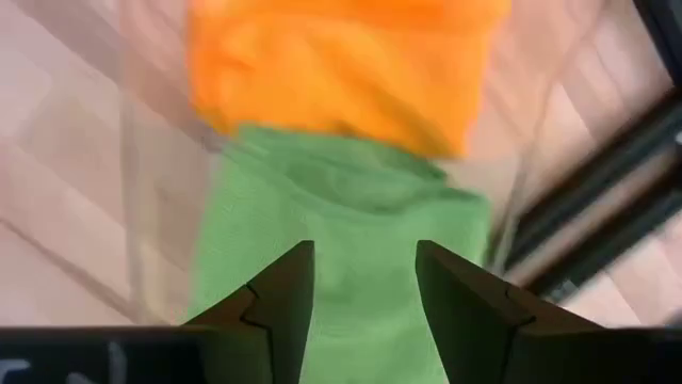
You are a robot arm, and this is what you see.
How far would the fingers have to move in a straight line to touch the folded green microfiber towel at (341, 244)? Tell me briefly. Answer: approx 5.1 inches
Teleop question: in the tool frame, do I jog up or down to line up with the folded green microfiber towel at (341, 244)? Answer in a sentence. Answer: Go down.
